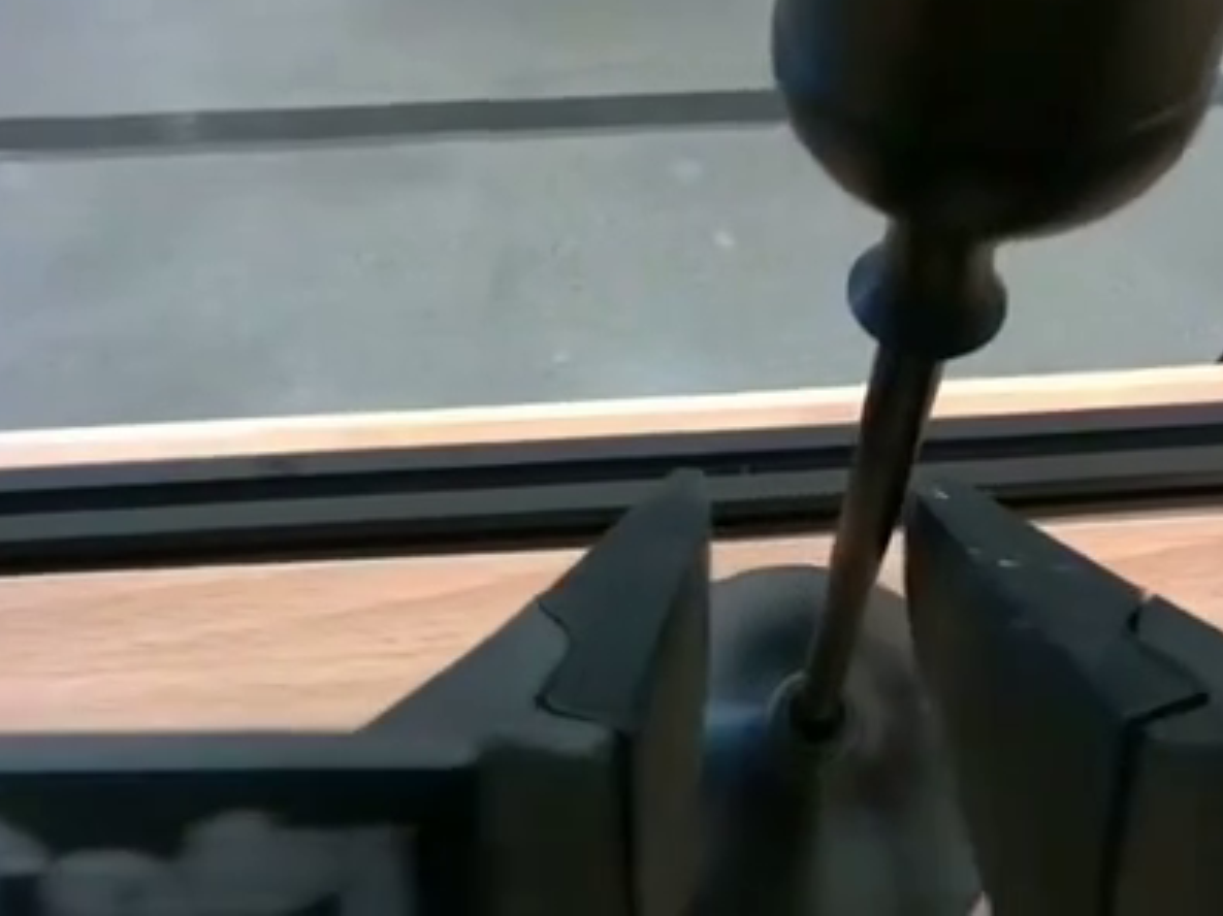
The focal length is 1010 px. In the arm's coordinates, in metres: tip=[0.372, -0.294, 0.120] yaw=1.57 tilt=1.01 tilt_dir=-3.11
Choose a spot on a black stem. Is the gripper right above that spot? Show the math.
Black stem: at (865, 499)
Going straight down, the gripper lands at: (825, 530)
Offset right in the picture ≈ 0.003 m
Offset up in the picture ≈ -0.002 m
Picture right, in the arm's axes = (cos(yaw), sin(yaw)) = (cos(1.57), sin(1.57)) = (0.001, 1.000)
Picture up, in the arm's axes = (-sin(yaw), cos(yaw)) = (-1.000, 0.001)
Move = offset right * picture right + offset up * picture up = 0.003 * (0.001, 1.000) + (-0.002) * (-1.000, 0.001) = (0.002, 0.003) m
Target = tip + move = (0.372, -0.294) + (0.002, 0.003) = (0.374, -0.291) m
Length of the move = sqrt(0.002^2 + 0.003^2) = 0.004 m
Lined up (within 0.02 m)? 0.004 < 0.02, so yes
